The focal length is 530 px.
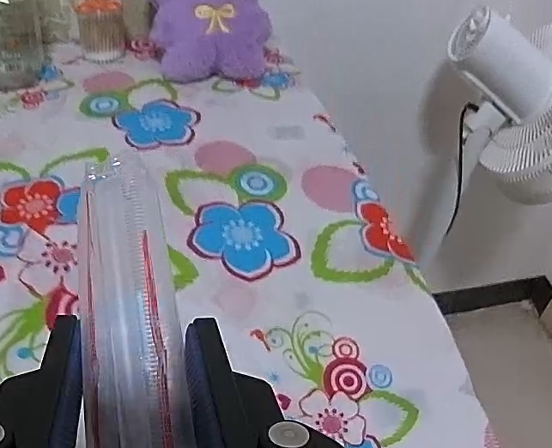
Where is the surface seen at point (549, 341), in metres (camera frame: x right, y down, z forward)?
(0.779, 0.318, 1.306)

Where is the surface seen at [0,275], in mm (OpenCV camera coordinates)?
(-184, 37, 322)

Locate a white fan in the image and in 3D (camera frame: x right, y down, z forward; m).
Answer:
[532, 103], at (0.365, -0.156, 0.660)

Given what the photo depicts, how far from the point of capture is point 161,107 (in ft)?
1.701

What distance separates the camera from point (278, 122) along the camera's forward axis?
1.706 feet

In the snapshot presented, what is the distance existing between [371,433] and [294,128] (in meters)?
0.316

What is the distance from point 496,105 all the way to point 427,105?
18.3 centimetres

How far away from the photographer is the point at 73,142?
1.487 feet

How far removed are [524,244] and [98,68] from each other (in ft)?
3.518

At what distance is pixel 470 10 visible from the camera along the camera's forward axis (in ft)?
2.516

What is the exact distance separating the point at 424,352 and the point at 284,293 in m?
0.102

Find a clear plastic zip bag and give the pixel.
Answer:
(129, 300)

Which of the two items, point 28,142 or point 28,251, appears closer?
point 28,251

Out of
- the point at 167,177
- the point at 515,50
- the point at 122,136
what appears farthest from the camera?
the point at 515,50

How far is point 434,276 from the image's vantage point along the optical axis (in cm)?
119.7

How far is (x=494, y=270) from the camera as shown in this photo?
4.115ft

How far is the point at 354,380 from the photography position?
30.4cm

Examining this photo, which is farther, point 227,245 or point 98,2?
point 98,2

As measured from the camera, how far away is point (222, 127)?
500 mm
